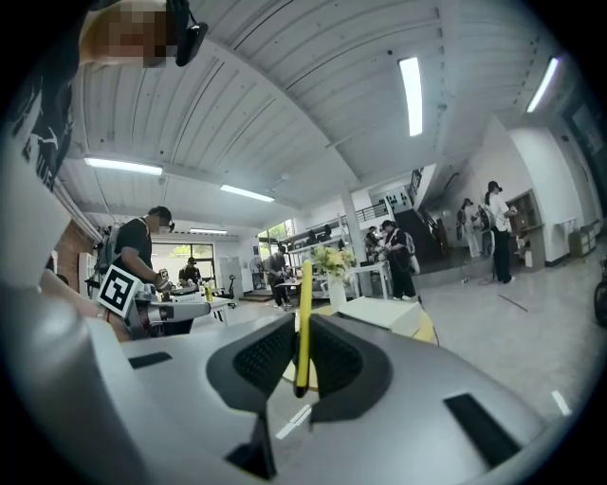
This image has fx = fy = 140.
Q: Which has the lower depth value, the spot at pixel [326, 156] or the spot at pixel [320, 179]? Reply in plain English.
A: The spot at pixel [326, 156] is the nearer one.
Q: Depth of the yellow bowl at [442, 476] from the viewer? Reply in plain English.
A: I can't see the yellow bowl here.
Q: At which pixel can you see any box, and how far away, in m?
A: [381, 312], 0.40 meters
